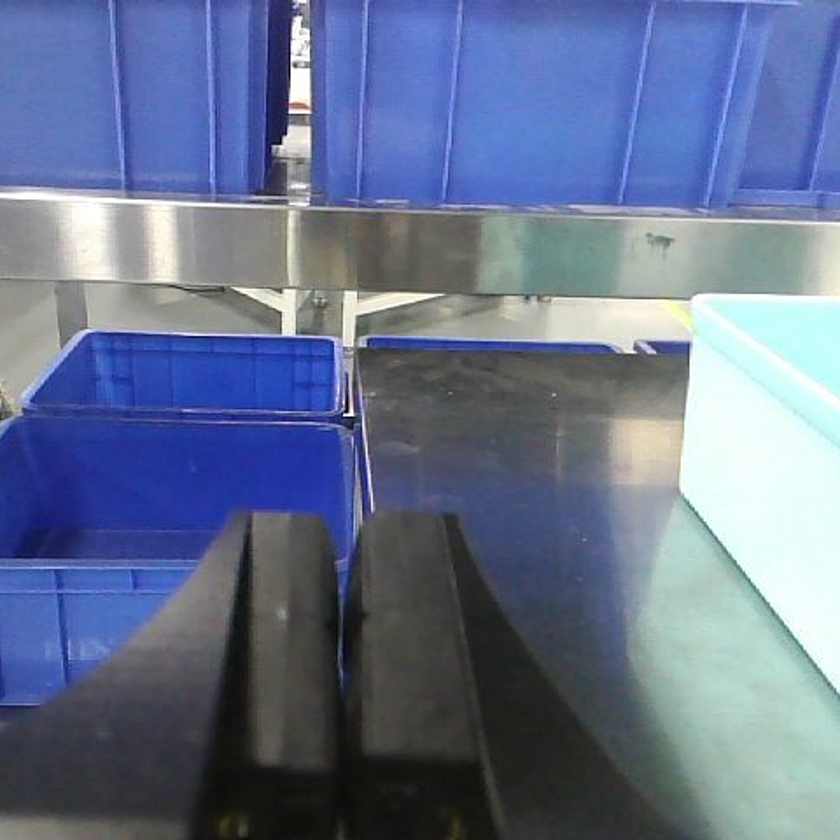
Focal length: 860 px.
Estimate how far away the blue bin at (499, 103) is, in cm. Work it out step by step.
Real size: about 32.1 cm
Endpoints: (315, 103), (753, 103)
Size in pixels = 753 - 315 = 438 px
Distance from the camera = focal length * real size / size in pixels = 860 * 32.1 / 438 = 63.0 cm
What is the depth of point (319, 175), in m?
0.662
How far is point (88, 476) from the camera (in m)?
1.039
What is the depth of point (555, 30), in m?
0.616
